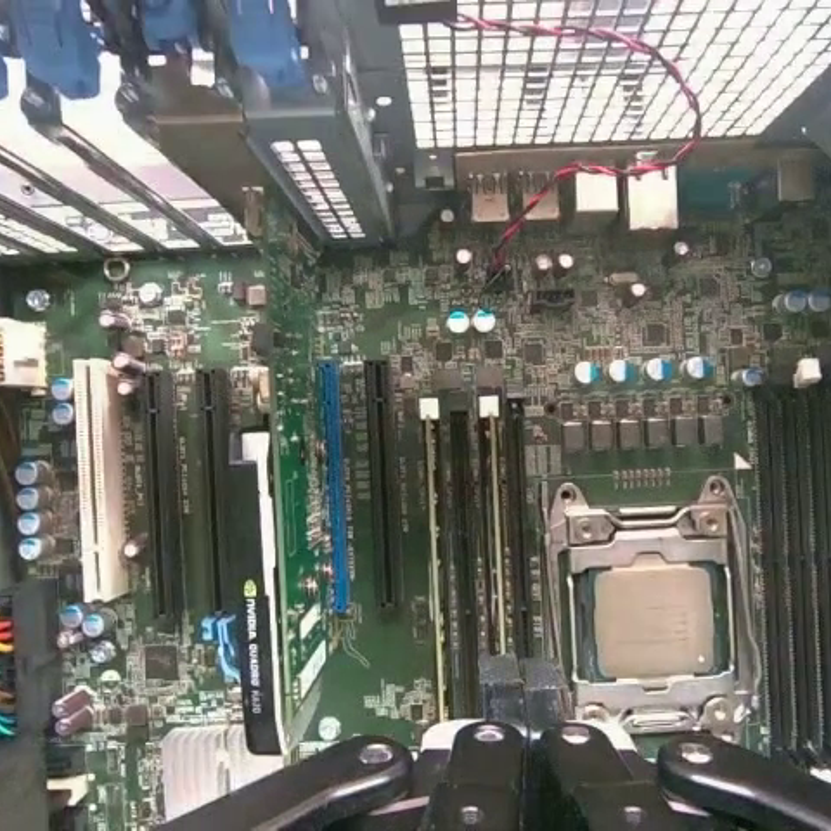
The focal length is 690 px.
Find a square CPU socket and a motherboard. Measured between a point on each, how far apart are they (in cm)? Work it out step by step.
Square CPU socket: pixel (653, 606), depth ≈ 24.9 cm
Motherboard: pixel (333, 480), depth ≈ 24.7 cm
Difference in the image plane ≈ 12.5 cm
Depth difference = 24.9 - 24.7 = 0.2 cm
Distance = √(difference in the image plane² + depth difference²) = √(12.5² + 0.2²) = 12.5 cm
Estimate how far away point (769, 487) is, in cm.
25.5
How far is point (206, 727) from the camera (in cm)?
25.0
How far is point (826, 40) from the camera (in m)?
0.16
